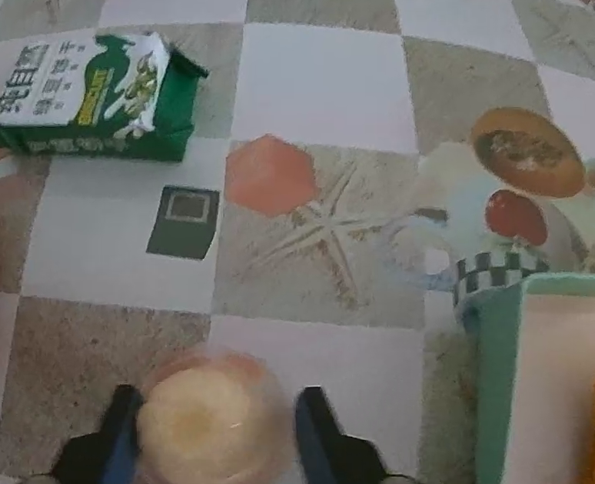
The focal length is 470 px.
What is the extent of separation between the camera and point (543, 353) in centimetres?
13.7

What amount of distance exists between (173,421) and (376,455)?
0.144ft

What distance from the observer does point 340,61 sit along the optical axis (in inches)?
7.00

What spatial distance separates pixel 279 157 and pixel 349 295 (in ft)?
0.172

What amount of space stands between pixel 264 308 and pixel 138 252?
44mm

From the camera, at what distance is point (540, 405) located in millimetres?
131

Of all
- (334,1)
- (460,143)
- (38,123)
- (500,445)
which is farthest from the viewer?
(334,1)

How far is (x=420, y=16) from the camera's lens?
0.192 metres

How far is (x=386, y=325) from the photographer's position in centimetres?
14.1

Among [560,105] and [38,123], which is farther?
[560,105]

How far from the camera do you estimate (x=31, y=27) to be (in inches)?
7.22

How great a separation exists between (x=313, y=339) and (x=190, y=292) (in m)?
0.040

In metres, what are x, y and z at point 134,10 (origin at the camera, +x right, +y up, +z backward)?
(-0.069, 0.106, -0.187)

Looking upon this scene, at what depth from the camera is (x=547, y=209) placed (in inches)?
6.30

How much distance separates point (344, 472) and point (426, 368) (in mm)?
63

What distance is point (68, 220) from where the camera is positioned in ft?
0.484

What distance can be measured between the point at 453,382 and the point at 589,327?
0.057 m

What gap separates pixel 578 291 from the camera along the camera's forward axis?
4.93 inches

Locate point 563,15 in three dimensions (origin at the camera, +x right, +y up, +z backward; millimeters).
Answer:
(149, 122, -206)

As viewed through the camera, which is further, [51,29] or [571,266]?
[51,29]

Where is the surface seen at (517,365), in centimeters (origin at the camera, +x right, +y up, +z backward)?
(5.6, -2.9, -10.7)

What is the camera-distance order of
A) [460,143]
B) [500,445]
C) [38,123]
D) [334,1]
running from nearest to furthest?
[500,445]
[38,123]
[460,143]
[334,1]
